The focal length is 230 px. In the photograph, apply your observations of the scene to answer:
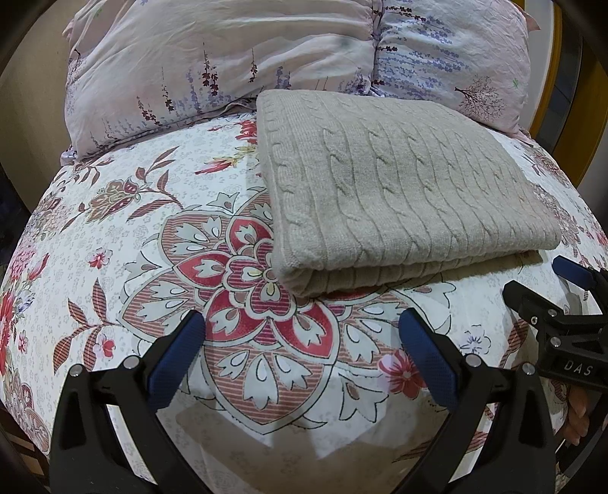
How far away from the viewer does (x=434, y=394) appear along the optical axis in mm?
65

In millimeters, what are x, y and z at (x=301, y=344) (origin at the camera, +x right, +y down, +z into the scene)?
(0, 44, 103)

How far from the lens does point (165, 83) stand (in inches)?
7.73

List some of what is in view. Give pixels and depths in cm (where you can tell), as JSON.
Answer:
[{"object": "folded knit sweater", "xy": [399, 189], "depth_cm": 11.7}, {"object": "bed sheet", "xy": [114, 242], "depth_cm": 14.1}, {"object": "pillows", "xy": [212, 56]}]

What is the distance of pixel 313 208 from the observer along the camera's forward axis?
3.85 inches

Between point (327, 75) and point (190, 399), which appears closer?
point (190, 399)

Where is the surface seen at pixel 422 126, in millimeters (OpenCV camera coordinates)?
(85, -87, 134)

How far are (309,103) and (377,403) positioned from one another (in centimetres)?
18.7

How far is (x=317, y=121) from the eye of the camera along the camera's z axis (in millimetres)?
124

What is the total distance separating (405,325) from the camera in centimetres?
9.9

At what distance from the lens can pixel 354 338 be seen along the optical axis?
104 millimetres

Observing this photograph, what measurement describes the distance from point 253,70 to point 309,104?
0.150 metres

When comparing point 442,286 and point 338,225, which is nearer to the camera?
point 338,225

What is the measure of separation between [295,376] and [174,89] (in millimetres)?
320

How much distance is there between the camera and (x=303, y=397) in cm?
8.9

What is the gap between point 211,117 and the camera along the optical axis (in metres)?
0.263

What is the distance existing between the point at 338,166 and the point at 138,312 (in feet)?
0.459

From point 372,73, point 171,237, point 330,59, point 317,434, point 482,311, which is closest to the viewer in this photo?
point 317,434
